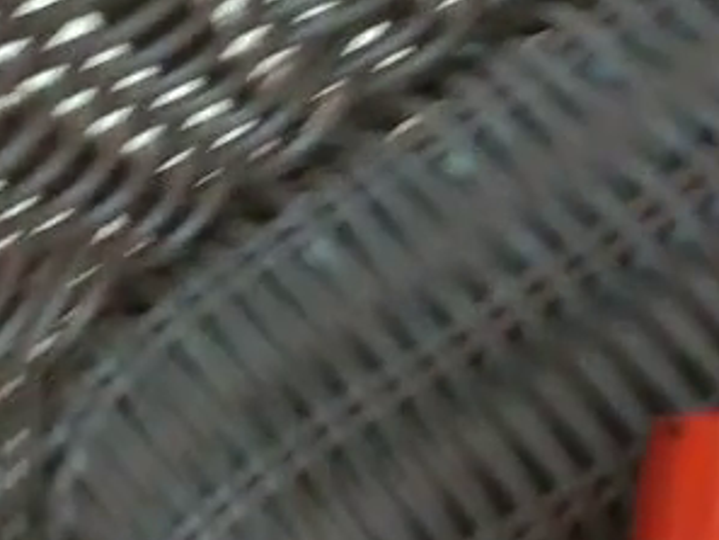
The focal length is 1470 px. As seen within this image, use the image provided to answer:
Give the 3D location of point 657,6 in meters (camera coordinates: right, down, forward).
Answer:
(0.036, -0.032, 0.190)

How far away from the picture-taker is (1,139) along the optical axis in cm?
16.9

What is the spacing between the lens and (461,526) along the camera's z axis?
0.613 ft

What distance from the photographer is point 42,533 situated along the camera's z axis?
0.625 ft

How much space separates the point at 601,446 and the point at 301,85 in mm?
58

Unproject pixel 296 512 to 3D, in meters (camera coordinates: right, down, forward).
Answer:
(-0.008, 0.031, 0.188)

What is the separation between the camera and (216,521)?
0.620 feet

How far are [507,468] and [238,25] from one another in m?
0.064

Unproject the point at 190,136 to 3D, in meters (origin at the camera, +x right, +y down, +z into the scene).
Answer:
(-0.021, -0.016, 0.183)

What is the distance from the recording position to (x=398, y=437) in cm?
18.8

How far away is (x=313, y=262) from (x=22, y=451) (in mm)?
46

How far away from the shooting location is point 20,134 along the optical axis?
6.70 inches

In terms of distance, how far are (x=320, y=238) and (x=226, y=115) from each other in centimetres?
2.0

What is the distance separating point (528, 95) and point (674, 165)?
20mm

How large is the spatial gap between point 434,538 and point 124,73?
69mm

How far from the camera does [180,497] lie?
0.190 metres

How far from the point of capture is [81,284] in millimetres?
188

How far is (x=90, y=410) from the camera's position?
7.53 inches
